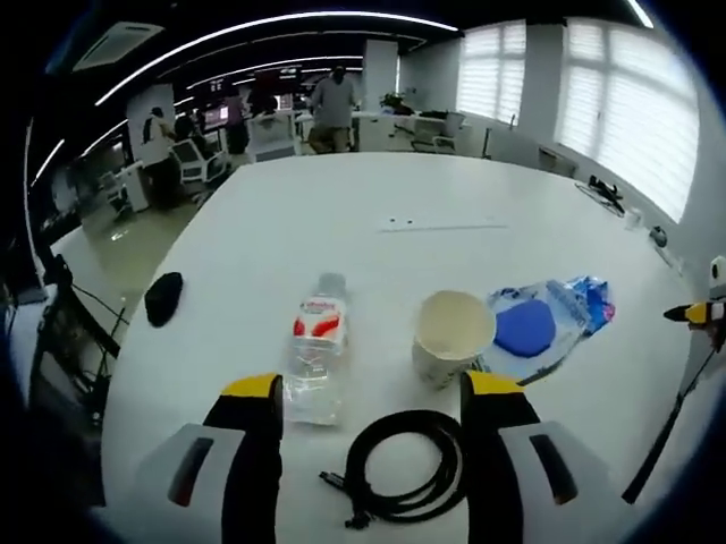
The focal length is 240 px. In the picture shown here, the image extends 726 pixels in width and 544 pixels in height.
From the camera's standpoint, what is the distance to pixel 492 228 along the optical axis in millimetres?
457

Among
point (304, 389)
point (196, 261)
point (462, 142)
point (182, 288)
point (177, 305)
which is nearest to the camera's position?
point (304, 389)

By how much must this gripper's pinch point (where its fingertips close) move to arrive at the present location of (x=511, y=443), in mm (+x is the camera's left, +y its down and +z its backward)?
(-43, 0, 77)

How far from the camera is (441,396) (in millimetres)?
208

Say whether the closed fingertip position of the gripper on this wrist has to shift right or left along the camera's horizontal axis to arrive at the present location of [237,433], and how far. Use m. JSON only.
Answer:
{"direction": "left", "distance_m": 0.042}

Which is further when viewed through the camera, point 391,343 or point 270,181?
point 270,181

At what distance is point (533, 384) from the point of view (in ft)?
0.672

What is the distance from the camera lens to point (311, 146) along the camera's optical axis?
2.503 meters

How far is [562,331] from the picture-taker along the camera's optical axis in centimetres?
24.1

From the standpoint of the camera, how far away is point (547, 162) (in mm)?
1585

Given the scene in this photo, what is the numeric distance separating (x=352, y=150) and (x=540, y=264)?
9.647ft

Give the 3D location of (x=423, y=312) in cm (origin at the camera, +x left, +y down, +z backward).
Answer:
(-4.4, 3.5, -19.5)

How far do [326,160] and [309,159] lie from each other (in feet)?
0.249

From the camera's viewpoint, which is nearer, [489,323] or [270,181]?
[489,323]

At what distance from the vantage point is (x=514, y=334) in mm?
244

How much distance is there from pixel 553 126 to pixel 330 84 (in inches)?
99.98

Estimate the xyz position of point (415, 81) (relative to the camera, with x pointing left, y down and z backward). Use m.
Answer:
(-1.113, -4.749, -4.543)

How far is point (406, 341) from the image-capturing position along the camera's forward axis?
25.7cm

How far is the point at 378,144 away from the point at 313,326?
3143 millimetres

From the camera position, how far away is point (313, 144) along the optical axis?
245.0 cm

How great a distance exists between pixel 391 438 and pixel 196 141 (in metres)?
2.734

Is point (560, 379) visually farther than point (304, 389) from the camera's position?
Yes

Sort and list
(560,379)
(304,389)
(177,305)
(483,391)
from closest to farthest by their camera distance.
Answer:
(483,391) < (304,389) < (560,379) < (177,305)

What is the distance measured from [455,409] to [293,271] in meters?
0.279

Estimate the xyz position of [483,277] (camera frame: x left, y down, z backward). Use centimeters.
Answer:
(-17.3, 1.0, -34.1)

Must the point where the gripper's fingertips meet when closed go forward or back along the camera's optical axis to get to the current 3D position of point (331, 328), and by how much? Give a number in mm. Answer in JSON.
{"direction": "forward", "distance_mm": 79}

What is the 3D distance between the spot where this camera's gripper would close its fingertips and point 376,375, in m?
0.116
